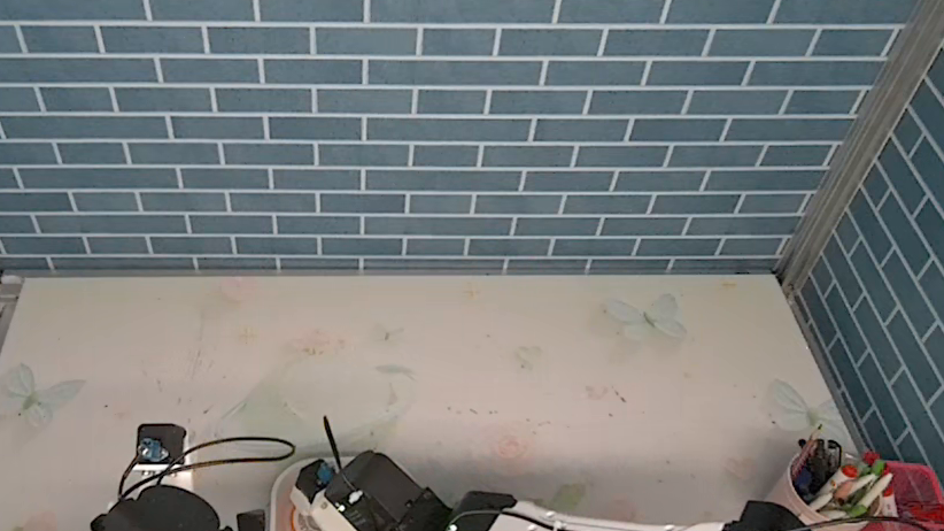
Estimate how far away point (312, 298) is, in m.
1.217
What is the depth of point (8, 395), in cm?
110.4
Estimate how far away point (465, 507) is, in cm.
67.6
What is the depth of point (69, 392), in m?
1.102
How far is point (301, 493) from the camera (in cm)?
82.1
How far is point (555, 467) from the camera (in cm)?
103.4
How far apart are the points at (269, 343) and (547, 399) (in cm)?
38.0
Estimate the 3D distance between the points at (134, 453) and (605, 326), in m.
0.780
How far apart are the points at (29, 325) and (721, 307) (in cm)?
98.9
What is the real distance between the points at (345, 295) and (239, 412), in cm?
25.4
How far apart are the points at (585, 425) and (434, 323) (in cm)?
24.6
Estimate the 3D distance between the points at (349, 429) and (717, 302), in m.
0.585
